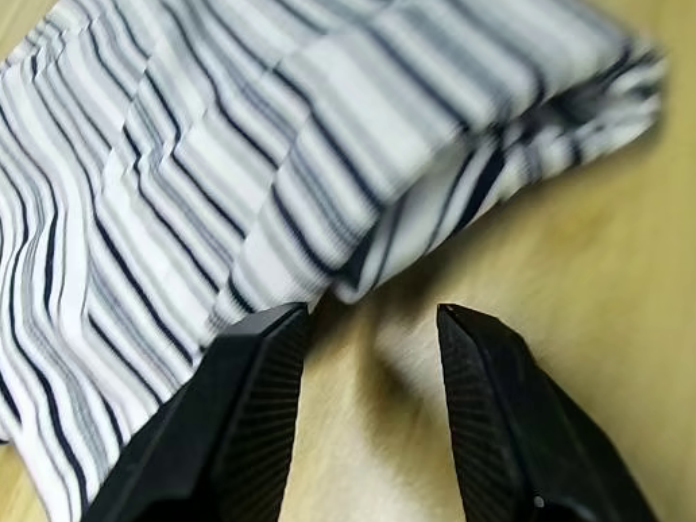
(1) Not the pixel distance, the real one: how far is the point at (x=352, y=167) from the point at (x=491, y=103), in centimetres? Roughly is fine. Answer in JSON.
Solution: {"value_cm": 4}
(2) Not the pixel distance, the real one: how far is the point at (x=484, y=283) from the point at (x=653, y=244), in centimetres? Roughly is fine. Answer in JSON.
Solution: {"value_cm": 4}
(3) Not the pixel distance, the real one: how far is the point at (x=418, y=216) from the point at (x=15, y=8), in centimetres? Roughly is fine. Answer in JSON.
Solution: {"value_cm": 44}
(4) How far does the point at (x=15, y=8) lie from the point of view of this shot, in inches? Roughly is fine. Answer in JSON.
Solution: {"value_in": 15}
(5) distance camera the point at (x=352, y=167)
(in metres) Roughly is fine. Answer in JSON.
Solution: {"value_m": 0.11}
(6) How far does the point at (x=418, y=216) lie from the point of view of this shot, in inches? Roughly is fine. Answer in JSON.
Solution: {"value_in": 4}
